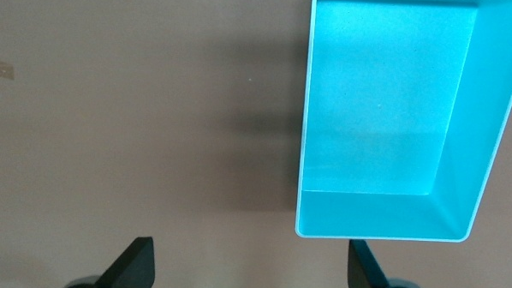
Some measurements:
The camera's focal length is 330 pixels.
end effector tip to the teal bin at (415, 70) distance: 392 mm.
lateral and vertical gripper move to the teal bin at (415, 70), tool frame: Right by 211 mm and up by 104 mm.
